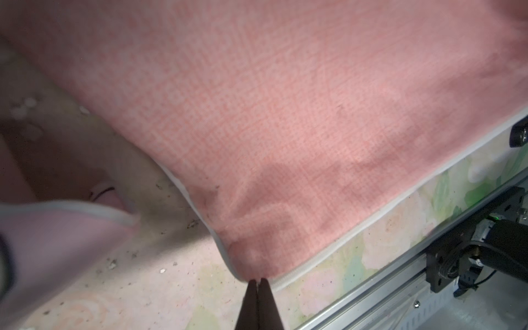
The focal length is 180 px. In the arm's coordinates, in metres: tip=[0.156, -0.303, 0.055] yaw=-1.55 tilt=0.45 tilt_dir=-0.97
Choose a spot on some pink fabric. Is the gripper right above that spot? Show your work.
Pink fabric: at (299, 106)
Spot straight below the gripper: (237, 233)
Gap right in the image: about 0.023 m
Gap up in the image: about 0.081 m
Image right, in the arm's axes = (cos(yaw), sin(yaw)) = (cos(-1.55), sin(-1.55)) = (0.021, -1.000)
Image up, in the arm's axes = (-sin(yaw), cos(yaw)) = (1.000, 0.021)
Move = gap right * image right + gap up * image up = 0.023 * (0.021, -1.000) + 0.081 * (1.000, 0.021) = (0.081, -0.021) m
New position = tip + move = (0.156, -0.303) + (0.081, -0.021) = (0.237, -0.324) m
Length of the move = sqrt(0.081^2 + (-0.021)^2) = 0.084 m
Lined up (within 0.02 m)? 0.084 >= 0.02, so no
